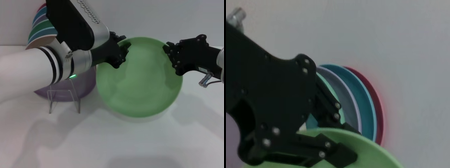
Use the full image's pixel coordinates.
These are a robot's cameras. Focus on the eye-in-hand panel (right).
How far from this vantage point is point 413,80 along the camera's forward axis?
46.2 cm

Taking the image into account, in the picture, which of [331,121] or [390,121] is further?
[390,121]

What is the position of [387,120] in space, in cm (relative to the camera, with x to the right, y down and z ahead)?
(7.9, 5.8, 48.0)

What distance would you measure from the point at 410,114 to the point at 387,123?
1.63 inches

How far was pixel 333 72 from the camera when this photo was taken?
0.493 metres

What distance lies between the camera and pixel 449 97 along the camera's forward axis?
0.429m

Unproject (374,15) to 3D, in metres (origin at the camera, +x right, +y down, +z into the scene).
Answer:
(0.061, -0.114, 0.511)

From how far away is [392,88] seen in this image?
48.0 cm

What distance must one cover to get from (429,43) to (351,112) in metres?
0.157

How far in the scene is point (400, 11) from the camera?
48.4 centimetres

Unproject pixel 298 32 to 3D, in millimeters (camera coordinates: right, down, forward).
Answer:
(-77, -99, 604)

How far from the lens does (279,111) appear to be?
0.688 feet

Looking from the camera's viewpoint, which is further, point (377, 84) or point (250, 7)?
point (250, 7)

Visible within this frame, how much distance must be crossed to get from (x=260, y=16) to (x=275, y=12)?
3.9cm

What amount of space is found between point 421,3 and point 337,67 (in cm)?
16.4

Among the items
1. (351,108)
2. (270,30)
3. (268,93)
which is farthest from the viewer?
(270,30)

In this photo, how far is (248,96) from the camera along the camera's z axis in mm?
198

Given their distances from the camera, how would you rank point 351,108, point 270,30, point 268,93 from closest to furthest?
1. point 268,93
2. point 351,108
3. point 270,30

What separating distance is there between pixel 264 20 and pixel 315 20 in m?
0.134

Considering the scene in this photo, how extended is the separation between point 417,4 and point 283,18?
281 millimetres

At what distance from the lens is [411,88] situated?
0.462m

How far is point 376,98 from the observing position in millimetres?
479
